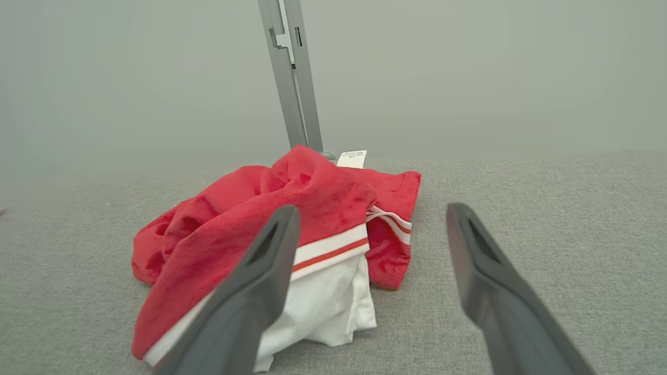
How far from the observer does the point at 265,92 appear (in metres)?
0.787

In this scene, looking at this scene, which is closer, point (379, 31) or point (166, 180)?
point (166, 180)

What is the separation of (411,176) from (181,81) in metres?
0.648

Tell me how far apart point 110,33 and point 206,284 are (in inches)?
30.51

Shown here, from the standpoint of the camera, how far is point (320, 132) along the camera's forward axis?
81.4cm

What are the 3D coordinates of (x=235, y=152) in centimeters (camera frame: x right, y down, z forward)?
(-22.4, -8.2, 86.9)

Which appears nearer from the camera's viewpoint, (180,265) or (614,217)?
(180,265)

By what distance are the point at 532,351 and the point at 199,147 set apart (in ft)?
2.925

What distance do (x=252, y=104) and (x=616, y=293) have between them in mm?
725

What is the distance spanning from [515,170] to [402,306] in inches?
9.41

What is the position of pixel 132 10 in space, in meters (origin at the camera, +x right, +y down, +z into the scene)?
(-0.397, -0.351, 0.744)

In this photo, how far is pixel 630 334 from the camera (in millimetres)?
204

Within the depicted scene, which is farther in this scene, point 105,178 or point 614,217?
point 105,178

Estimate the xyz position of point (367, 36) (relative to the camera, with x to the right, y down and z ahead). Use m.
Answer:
(0.067, -0.289, 0.700)

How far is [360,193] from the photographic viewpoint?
23.6cm

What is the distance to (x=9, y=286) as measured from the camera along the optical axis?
32.7cm

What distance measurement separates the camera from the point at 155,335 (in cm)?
21.7

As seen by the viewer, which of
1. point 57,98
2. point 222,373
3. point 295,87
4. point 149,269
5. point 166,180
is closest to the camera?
point 222,373

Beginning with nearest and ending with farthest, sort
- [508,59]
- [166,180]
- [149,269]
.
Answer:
[149,269] → [166,180] → [508,59]

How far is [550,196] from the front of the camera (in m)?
0.338

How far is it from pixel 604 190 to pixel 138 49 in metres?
0.852

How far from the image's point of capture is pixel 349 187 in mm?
232

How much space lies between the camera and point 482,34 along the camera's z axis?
0.664 meters
